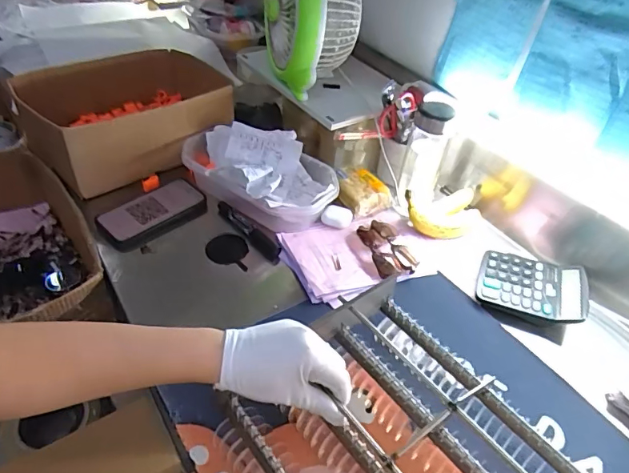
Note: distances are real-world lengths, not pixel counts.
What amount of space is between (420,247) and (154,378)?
499 millimetres

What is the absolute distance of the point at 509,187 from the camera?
0.813 m

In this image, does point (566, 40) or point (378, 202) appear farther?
point (378, 202)

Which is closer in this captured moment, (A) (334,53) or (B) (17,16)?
(A) (334,53)

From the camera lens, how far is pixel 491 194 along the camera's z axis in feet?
2.720

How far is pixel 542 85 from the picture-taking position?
67.0cm

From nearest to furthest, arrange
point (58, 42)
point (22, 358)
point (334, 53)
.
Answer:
point (22, 358), point (334, 53), point (58, 42)

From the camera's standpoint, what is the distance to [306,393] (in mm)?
416

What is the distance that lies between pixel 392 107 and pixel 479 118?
14.5cm

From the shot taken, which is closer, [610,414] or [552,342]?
[610,414]

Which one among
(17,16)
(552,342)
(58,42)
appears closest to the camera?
(552,342)

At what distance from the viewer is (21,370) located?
0.365 metres

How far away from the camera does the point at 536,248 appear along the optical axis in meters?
0.793

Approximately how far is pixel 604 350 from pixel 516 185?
323 millimetres

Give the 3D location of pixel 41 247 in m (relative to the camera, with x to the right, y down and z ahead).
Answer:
(-0.494, 0.020, 0.839)

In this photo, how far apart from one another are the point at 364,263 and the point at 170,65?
1.858ft

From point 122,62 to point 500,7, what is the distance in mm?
677

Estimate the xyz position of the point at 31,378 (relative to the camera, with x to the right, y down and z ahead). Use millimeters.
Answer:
(-225, 113, 369)

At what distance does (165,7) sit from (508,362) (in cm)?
142.3

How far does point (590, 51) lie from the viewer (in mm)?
603

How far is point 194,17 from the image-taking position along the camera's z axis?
125.9 cm

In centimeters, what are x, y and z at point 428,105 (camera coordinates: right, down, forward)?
(17.5, -20.1, 71.1)

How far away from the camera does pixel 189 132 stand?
80.7 centimetres
